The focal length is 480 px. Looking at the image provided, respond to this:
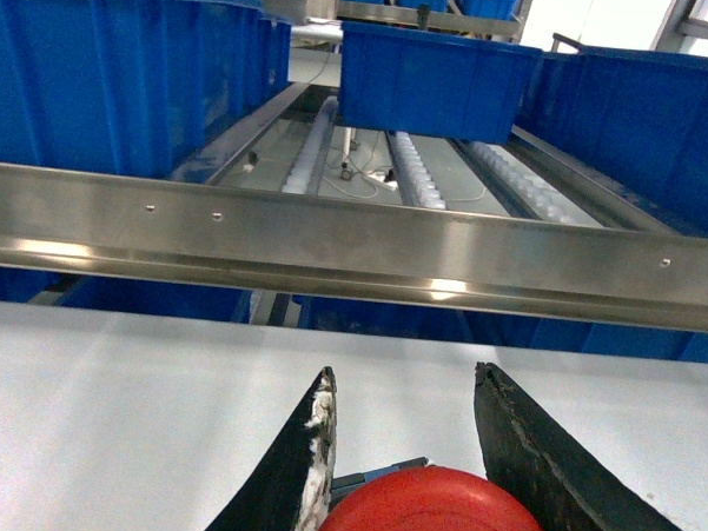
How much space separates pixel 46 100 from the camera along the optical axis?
1.262 feet

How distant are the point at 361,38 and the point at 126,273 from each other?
581 millimetres

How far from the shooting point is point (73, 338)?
0.489 meters

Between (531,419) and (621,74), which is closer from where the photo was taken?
(531,419)

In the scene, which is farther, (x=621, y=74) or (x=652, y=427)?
(x=621, y=74)

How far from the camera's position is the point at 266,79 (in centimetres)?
92.7

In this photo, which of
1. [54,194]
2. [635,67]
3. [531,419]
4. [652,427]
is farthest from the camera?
[635,67]

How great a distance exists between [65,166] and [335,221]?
23.5cm

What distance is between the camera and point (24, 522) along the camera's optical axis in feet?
1.126

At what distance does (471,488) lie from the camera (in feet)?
0.229

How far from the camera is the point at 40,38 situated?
0.362m

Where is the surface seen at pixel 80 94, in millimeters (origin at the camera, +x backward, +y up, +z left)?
(-382, 135, 216)

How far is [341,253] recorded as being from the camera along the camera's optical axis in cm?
43.7

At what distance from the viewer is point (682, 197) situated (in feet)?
1.775

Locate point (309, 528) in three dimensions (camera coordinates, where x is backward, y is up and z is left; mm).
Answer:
(-69, -39, 7)

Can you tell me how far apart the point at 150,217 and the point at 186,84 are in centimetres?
14.5

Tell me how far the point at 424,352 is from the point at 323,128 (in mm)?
483
